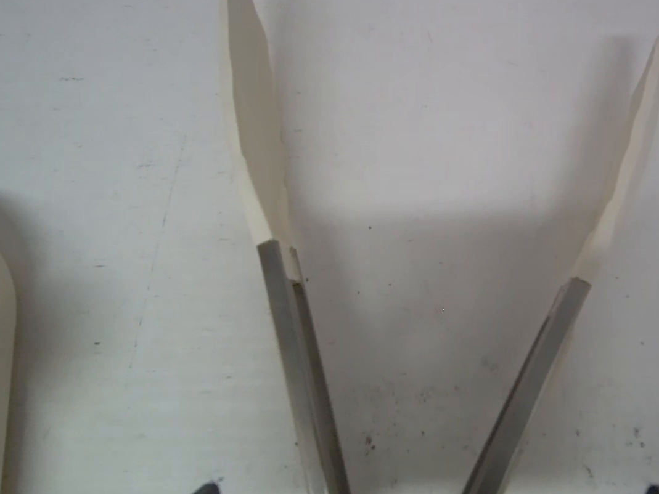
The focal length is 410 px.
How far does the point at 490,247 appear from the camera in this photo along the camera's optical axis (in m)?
0.149

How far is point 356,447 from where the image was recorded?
0.467ft

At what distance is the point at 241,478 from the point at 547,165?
15.5cm

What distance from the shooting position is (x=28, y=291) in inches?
6.90

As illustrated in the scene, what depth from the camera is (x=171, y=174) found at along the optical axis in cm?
17.7

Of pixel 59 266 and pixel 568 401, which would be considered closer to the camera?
pixel 568 401

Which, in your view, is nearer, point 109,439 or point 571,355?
point 571,355

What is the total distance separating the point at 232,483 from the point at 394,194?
11.1 cm

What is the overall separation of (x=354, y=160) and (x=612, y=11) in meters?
0.128

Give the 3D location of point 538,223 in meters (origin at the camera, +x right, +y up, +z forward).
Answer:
(0.081, 0.009, 0.148)

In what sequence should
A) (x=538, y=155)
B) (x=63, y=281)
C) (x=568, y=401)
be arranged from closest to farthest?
1. (x=568, y=401)
2. (x=538, y=155)
3. (x=63, y=281)

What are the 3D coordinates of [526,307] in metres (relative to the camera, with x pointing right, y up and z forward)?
(0.073, -0.021, 0.142)

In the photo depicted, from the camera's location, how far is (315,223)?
163 millimetres

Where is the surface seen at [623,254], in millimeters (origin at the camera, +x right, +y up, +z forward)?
(112, -2, 139)

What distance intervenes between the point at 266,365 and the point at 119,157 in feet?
0.308

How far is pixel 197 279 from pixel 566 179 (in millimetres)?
145

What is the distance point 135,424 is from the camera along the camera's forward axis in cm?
15.8

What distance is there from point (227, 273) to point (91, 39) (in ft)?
0.355

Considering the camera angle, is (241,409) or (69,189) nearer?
(241,409)

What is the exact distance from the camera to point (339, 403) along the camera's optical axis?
0.147 meters

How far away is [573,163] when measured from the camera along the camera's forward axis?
15.1 cm

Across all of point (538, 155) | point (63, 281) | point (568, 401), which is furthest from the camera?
point (63, 281)

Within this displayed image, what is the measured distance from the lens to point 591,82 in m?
0.157
